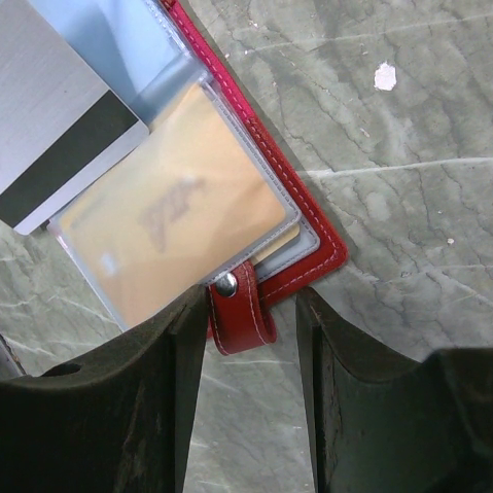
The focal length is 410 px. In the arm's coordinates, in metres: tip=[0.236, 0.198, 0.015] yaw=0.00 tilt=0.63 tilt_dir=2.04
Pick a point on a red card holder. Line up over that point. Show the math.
Red card holder: at (242, 324)
Going straight down, the gripper lands at: (258, 289)
Gap right in the image ≈ -0.002 m
Gap up in the image ≈ -0.009 m
Image right, in the arm's axes = (cos(yaw), sin(yaw)) = (cos(0.00), sin(0.00)) = (1.000, 0.000)
Image up, in the arm's axes = (-sin(yaw), cos(yaw)) = (0.000, 1.000)
Move = gap right * image right + gap up * image up = -0.002 * (1.000, 0.000) + (-0.009) * (0.000, 1.000) = (-0.002, -0.009) m
Goal = tip + move = (0.236, 0.198) + (-0.002, -0.009) = (0.234, 0.189) m
Length of the move = sqrt((-0.002)^2 + (-0.009)^2) = 0.009 m
Lined up to begin with (within 0.02 m)? 0.009 < 0.02, so yes
